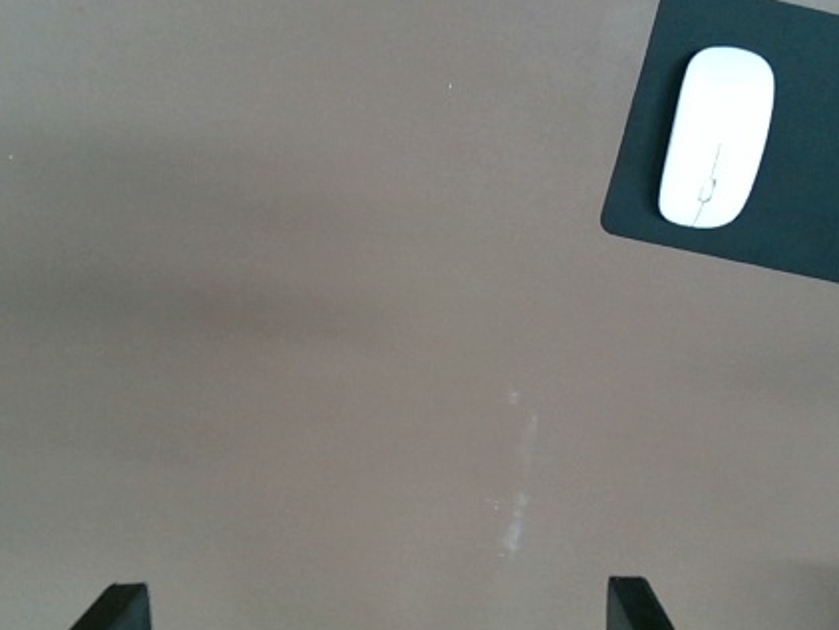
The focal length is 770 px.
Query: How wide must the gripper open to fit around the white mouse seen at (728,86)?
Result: About 2.3 in
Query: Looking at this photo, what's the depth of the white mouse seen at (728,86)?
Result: About 18.3 in
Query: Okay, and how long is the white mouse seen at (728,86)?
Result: About 4.4 in
